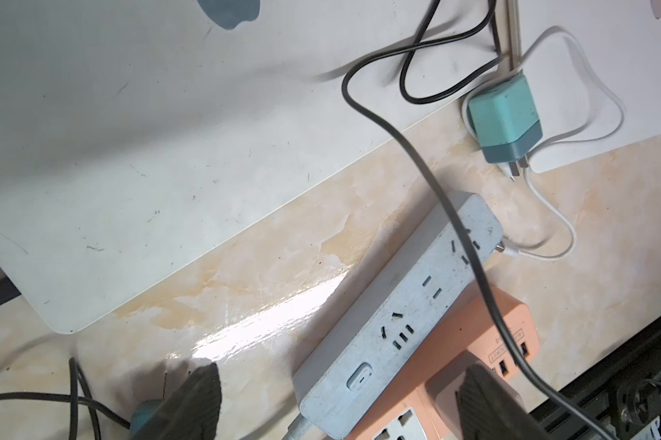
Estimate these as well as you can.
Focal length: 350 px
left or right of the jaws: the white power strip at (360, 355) right
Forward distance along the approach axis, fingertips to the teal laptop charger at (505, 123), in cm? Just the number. 15.9
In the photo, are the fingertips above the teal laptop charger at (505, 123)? no
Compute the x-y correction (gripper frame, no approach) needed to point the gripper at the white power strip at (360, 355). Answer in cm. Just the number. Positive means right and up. (1.6, -9.6)
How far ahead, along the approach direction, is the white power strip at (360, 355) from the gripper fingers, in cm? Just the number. 8.9
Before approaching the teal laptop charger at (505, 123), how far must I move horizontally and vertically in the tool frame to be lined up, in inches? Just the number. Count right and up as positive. (4.4, 0.9)
